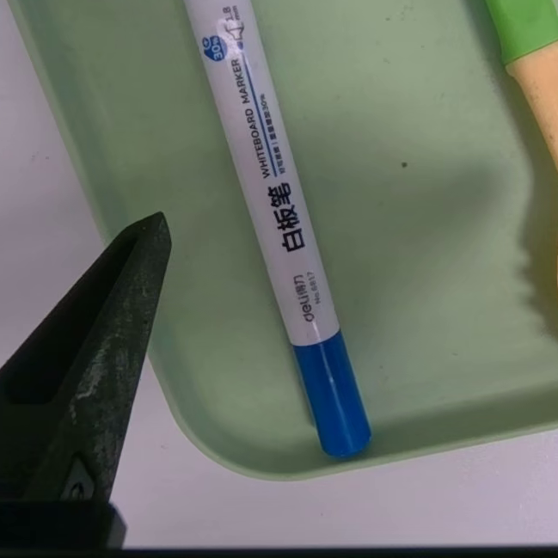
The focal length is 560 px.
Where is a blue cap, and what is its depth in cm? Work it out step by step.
Position in the image: (322, 357)
Edge pixels: (309, 404), (357, 389)
Apparent size = sqrt((357 - 309)^2 + (404 - 389)^2) = 50 px
True size ≈ 1.5 cm
Depth = focal length * true size / apparent size = 560 * 1.5 / 50 = 16.8 cm
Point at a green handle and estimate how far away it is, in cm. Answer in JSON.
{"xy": [529, 6], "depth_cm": 13.6}
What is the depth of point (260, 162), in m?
0.147
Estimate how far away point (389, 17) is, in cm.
14.9
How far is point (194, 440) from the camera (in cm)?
17.7
